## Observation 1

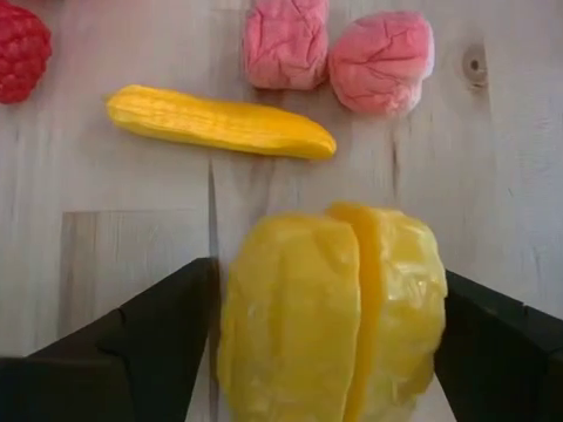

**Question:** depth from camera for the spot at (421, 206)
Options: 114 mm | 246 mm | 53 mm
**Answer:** 114 mm

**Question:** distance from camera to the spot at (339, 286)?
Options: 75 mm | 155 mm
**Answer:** 75 mm

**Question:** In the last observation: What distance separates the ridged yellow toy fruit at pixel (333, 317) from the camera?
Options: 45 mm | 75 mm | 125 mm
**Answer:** 75 mm

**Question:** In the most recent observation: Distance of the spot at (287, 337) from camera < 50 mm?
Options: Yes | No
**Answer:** No

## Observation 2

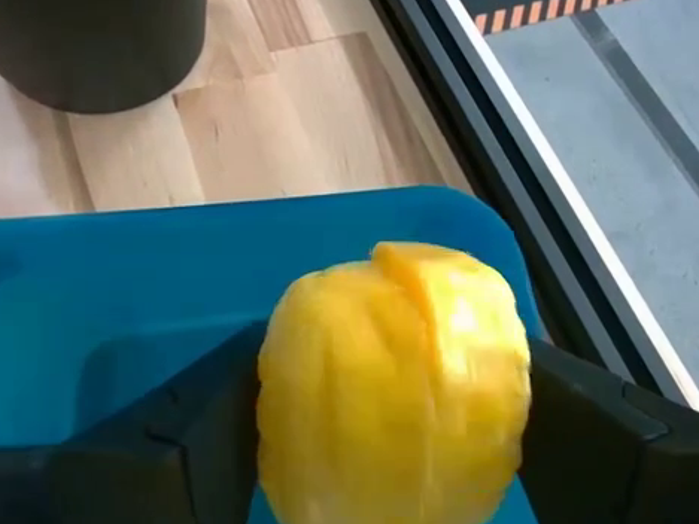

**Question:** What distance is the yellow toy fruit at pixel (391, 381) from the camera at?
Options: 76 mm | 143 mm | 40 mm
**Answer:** 76 mm

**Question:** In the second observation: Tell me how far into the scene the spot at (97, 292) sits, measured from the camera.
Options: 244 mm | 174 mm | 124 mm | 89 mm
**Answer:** 124 mm

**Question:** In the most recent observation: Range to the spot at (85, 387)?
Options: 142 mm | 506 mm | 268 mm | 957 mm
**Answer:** 142 mm

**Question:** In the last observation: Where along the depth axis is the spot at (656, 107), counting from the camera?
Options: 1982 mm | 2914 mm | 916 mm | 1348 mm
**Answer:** 1348 mm

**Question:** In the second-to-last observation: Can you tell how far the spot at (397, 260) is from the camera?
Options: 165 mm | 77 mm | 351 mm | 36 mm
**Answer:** 77 mm

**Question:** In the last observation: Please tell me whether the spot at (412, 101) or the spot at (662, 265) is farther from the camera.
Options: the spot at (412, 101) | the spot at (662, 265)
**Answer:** the spot at (662, 265)

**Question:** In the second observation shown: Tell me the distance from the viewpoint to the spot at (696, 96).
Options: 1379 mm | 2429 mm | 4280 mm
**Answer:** 1379 mm

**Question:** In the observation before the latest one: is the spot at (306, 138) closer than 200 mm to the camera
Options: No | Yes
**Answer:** Yes

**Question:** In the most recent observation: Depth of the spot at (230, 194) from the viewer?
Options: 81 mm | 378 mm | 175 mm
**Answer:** 175 mm

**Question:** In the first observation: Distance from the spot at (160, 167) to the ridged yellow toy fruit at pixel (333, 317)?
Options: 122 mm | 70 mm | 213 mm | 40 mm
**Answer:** 70 mm

